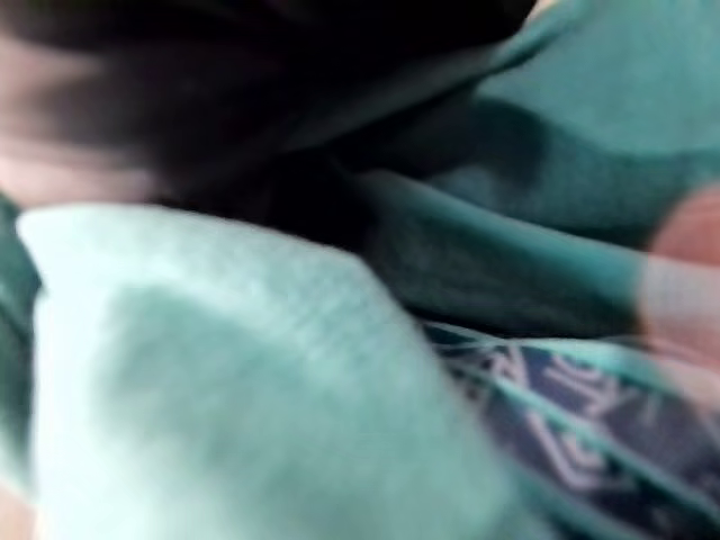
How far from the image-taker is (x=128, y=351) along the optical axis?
0.056 meters

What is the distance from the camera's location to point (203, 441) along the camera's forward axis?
5.1 centimetres

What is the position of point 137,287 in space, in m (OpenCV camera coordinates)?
(-0.037, 0.000, 0.061)

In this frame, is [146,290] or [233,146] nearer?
[146,290]

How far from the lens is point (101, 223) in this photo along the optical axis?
65 millimetres

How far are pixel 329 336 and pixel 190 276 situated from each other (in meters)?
0.027

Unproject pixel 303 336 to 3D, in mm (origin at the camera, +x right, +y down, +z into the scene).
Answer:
(-8, 8, 61)

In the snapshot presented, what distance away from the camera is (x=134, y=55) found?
59 millimetres

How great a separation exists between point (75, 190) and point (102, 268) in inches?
0.78

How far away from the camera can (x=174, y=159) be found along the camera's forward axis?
0.245ft

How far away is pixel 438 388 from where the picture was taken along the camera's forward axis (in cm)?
6.0

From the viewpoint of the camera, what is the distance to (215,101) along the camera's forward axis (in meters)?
0.073

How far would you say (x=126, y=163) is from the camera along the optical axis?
69mm

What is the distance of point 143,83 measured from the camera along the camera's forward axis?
6.2cm

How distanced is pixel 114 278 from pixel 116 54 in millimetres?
37

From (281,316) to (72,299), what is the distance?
1.44 inches

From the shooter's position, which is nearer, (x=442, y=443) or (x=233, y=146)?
(x=442, y=443)

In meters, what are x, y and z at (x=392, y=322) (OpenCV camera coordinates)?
(0.007, 0.006, 0.065)
